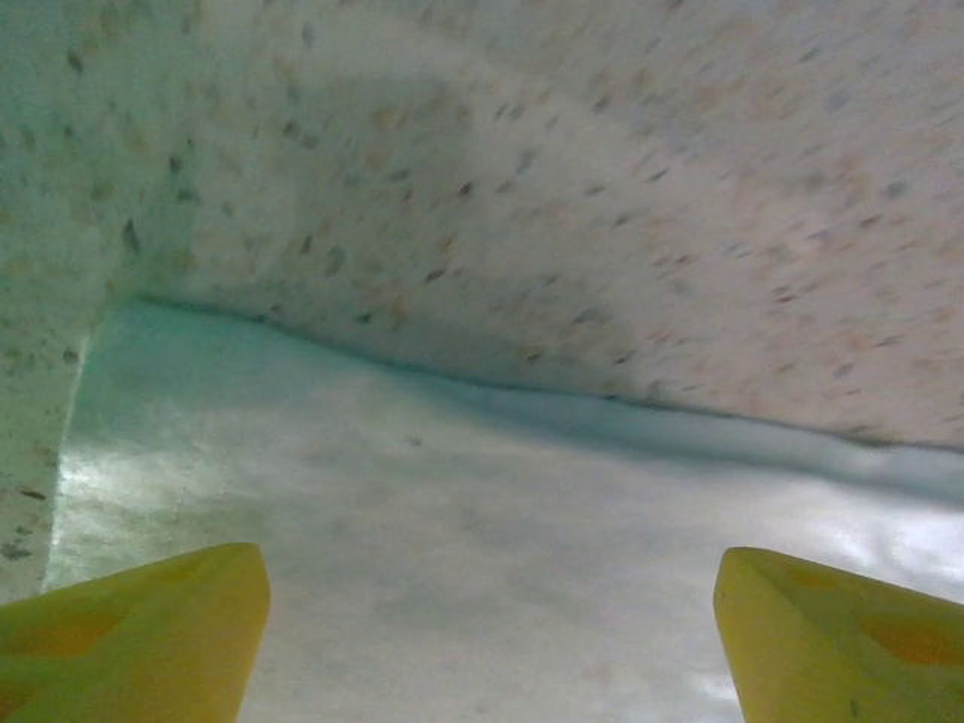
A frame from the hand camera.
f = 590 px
- is it lined up with the cloth at (452, 527) within 0.02 m or not
(A) Yes
(B) No
- A
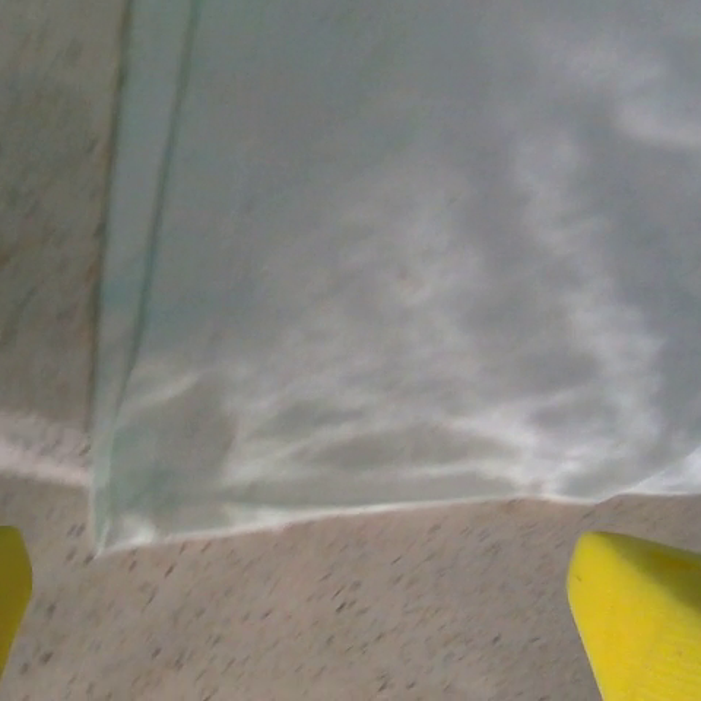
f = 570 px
- is it lined up with the t-shirt at (406, 292) within 0.02 m or not
(A) Yes
(B) No
- B
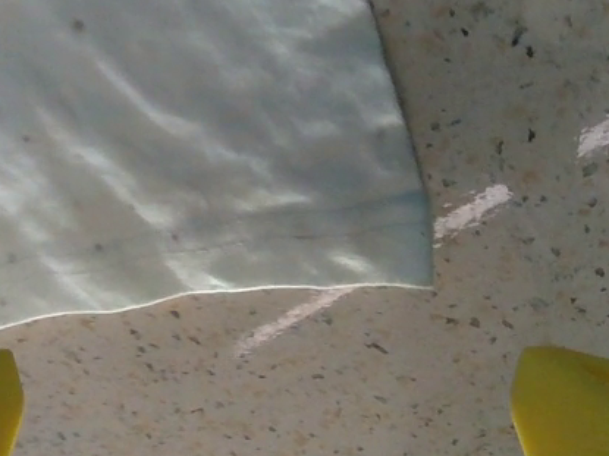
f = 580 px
- is it lined up with the t-shirt at (109, 56) within 0.04 m or not
(A) No
(B) Yes
- A
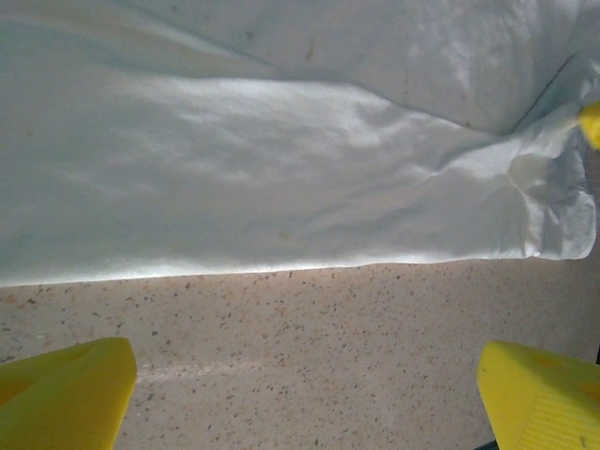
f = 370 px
- is it lined up with the t-shirt at (280, 169) within 0.04 m or not
(A) Yes
(B) No
- A
